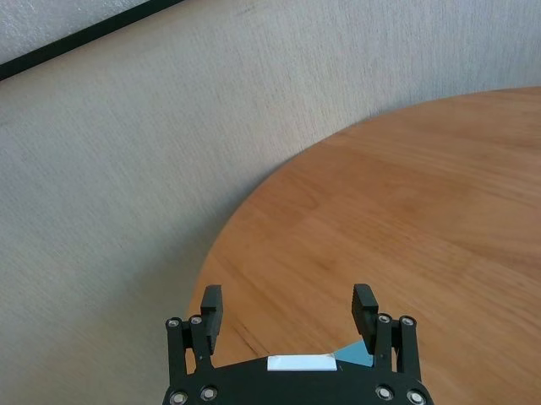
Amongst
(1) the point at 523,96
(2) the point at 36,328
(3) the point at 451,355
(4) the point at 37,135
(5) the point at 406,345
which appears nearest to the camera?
(5) the point at 406,345

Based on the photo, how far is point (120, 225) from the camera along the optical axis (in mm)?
457

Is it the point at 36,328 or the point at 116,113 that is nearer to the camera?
the point at 116,113

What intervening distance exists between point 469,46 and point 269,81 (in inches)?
13.73

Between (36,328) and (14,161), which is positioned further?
(36,328)

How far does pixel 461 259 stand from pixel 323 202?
16.2cm

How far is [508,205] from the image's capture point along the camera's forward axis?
31.0 centimetres

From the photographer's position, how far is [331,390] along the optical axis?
10.2cm

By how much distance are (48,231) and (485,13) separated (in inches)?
27.84

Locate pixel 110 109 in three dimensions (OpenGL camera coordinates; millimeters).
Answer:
(-180, 112, -379)

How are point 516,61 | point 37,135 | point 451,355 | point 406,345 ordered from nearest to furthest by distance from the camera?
point 406,345 → point 451,355 → point 37,135 → point 516,61

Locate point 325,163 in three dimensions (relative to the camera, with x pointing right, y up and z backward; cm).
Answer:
(8.2, 6.0, -46.2)

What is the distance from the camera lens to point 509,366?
0.711ft

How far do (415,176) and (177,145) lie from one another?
0.296 metres

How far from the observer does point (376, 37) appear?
1.509 feet

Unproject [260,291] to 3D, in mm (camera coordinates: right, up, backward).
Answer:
(-6, -86, -331)

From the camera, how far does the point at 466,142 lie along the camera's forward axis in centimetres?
39.7

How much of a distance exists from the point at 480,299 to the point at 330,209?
17.6 centimetres

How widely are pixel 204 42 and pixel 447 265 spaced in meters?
0.346

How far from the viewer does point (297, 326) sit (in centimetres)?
28.9

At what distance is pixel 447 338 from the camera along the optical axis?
0.793 feet

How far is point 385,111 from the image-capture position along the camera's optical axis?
0.529 m

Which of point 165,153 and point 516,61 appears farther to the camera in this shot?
point 516,61
